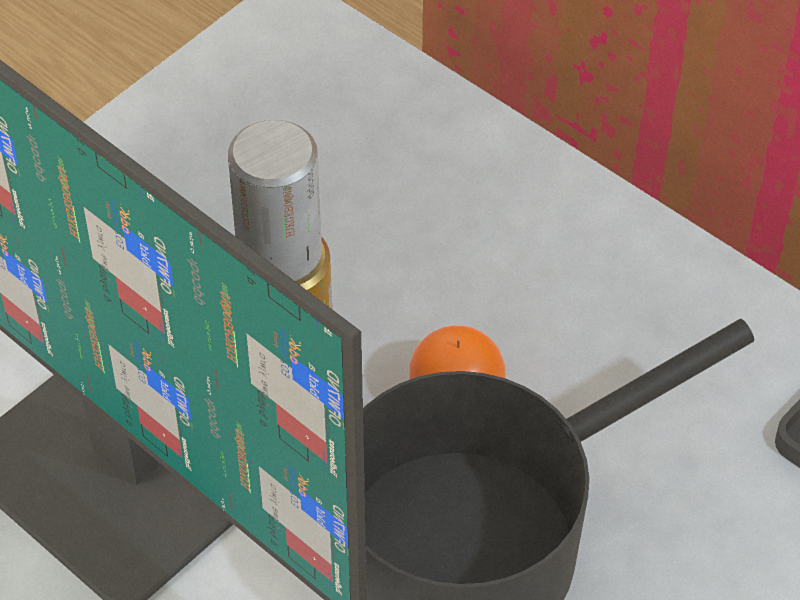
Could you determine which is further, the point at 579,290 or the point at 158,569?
the point at 579,290

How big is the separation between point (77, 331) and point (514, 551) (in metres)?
0.404

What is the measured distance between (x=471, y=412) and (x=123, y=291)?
1.209 feet

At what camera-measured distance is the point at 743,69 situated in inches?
83.74

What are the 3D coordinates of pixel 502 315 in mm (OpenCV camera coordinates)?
(92, 14, 1883)

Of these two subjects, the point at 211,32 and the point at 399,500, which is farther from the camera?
the point at 211,32

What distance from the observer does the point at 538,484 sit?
1769 mm

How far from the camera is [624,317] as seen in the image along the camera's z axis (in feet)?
6.174

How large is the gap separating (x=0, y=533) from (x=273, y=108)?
0.521 metres

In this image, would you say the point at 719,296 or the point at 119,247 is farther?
the point at 719,296

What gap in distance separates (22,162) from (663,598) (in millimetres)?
628

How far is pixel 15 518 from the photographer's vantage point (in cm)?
174.3

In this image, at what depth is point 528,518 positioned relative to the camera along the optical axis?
1.749m

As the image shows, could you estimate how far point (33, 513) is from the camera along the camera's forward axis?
1.744m

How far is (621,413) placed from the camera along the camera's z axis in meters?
1.679

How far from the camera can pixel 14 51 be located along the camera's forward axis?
3.053 metres

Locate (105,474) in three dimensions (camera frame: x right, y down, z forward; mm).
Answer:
(-247, 146, 1767)

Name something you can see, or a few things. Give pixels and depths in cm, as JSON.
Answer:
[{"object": "pot", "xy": [491, 479], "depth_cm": 177.2}]
